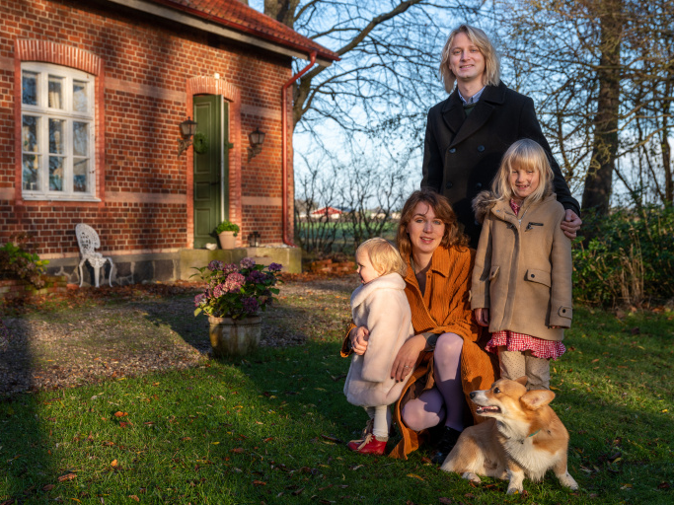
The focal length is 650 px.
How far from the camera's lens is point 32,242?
9220 mm

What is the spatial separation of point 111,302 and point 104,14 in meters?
4.72

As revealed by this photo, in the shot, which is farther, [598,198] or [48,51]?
[598,198]

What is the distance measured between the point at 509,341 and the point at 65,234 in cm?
820

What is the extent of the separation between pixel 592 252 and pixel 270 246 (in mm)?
6477

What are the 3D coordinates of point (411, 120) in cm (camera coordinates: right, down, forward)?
(212, -377, 1852)

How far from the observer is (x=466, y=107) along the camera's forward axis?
3.76 meters

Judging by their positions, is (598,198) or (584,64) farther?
(598,198)

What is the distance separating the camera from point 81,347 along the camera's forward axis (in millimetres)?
6219

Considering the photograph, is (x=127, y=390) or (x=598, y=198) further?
(x=598, y=198)

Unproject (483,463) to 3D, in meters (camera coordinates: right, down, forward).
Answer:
(0.71, 1.02, 3.14)

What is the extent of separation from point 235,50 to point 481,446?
11.0 metres

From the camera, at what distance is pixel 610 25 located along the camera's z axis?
32.0 ft

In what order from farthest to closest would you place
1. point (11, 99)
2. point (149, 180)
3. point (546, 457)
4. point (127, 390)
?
point (149, 180) > point (11, 99) > point (127, 390) > point (546, 457)

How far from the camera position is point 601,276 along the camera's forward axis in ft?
30.3

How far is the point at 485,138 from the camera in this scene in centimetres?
367

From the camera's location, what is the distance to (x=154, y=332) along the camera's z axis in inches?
275

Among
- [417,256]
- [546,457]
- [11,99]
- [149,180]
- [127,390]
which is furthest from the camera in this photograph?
[149,180]

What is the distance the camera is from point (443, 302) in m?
3.53

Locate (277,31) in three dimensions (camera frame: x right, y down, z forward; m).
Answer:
(-1.23, -4.60, 13.38)

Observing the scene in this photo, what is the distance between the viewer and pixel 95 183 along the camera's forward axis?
1027cm

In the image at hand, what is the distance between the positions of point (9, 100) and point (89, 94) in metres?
1.38

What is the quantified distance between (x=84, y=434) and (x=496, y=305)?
2504 millimetres
